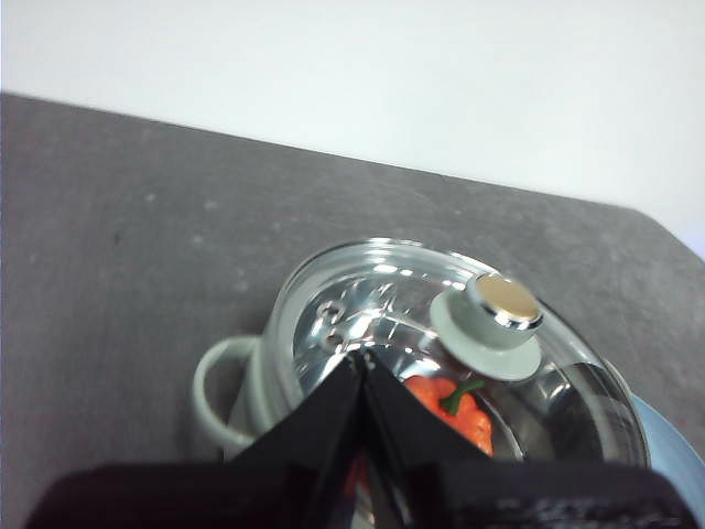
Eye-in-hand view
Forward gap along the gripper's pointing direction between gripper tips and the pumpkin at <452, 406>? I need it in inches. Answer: approximately 6.1 in
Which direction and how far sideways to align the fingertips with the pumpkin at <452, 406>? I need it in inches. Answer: 2.3 in to the right
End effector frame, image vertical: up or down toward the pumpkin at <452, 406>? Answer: down
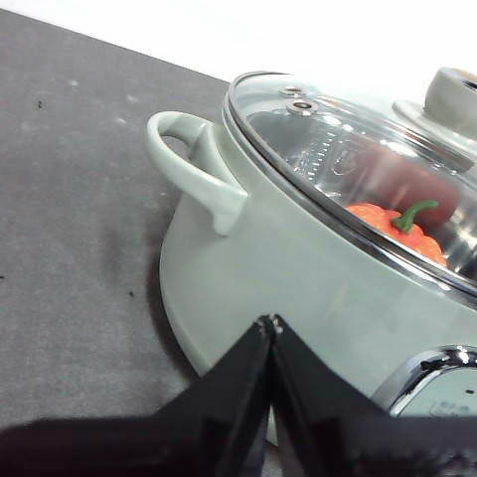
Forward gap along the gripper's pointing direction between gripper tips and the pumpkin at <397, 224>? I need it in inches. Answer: approximately 6.1 in
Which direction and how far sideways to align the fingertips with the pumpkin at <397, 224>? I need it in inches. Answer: 3.1 in to the right
